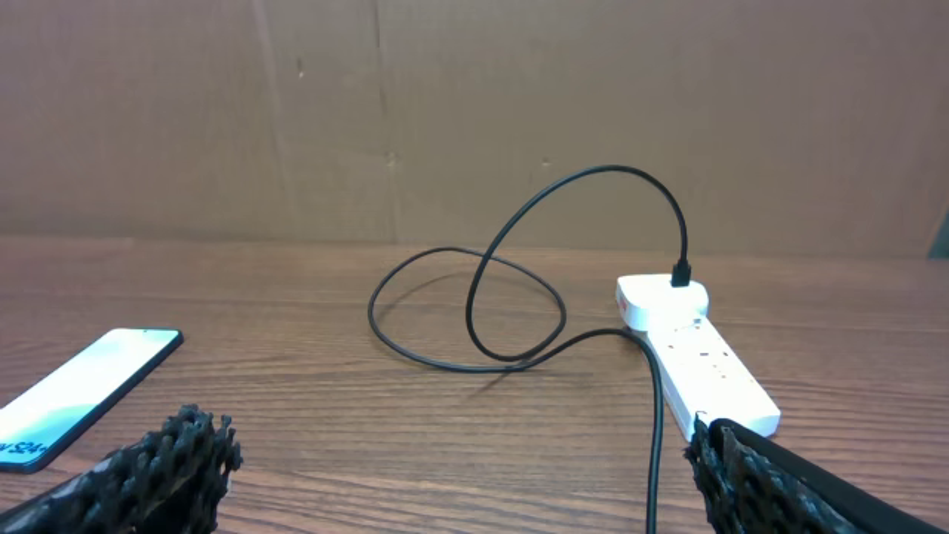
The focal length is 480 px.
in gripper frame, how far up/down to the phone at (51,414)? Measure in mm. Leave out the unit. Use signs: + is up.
-177
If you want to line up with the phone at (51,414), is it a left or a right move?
left
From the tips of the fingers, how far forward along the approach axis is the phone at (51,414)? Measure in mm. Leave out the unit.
201
